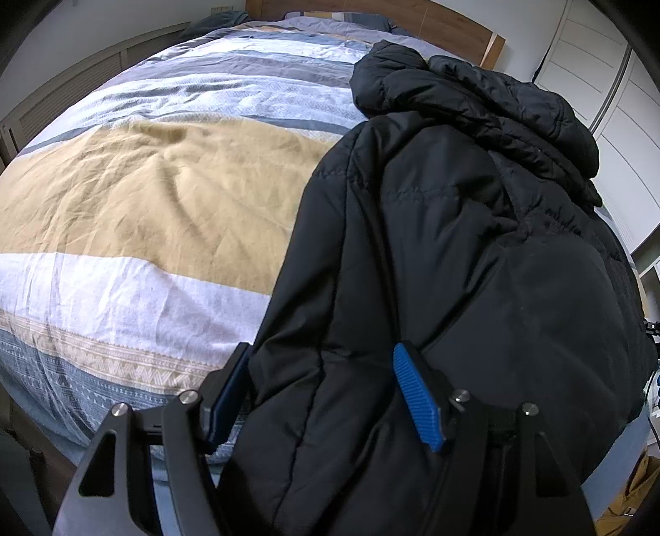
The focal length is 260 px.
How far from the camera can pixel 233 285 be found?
133mm

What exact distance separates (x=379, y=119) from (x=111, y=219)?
22.1cm

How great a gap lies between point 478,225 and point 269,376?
0.444 ft

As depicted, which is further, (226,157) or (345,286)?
(226,157)

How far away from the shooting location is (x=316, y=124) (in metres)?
0.243

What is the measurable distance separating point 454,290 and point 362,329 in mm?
53

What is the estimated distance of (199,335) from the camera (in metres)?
0.114

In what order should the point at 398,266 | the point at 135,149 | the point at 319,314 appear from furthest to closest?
the point at 135,149 > the point at 398,266 > the point at 319,314

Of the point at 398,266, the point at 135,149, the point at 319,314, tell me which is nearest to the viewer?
the point at 319,314

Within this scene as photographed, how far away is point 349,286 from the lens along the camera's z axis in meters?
0.120

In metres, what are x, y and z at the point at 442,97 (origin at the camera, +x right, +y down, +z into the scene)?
(0.111, -0.168, 0.193)

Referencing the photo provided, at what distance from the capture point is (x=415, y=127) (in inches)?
7.32

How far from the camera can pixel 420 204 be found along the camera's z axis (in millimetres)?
144

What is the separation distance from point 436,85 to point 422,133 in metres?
0.075

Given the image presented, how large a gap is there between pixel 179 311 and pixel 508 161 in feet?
0.958

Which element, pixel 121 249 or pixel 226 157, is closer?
pixel 121 249

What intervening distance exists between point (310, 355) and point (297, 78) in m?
0.426

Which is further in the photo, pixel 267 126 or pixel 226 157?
pixel 267 126

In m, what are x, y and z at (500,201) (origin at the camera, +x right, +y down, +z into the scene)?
(0.125, -0.050, 0.154)

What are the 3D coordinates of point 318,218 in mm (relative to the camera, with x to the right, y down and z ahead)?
(-6, -26, 132)

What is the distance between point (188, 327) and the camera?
115 millimetres

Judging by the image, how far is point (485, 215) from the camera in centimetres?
13.6

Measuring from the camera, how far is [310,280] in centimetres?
11.5
